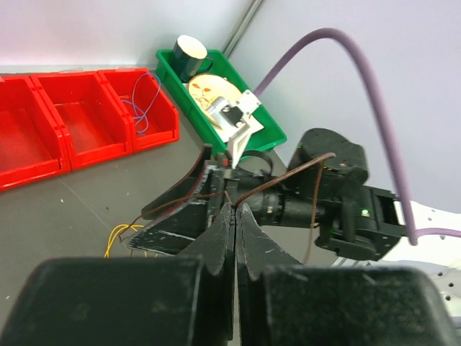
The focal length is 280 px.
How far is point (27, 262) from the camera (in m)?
0.42
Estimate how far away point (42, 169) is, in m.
0.46
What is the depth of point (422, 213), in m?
0.32
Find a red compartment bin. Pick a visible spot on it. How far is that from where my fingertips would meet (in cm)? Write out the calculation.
Where the fingertips would meet: pixel (236, 209), depth ≈ 14.9 cm
Red compartment bin: pixel (162, 131), depth ≈ 66.9 cm
Forward = object depth − fingertip depth = 66.9 − 14.9 = 52.0 cm
Right of the fingertips ≈ -17.2 cm
Down from the fingertips ≈ -11.9 cm
Total distance = √(forward² + right² + down²) = √(52.0² + (-17.2)² + (-11.9)²) = 56.0 cm
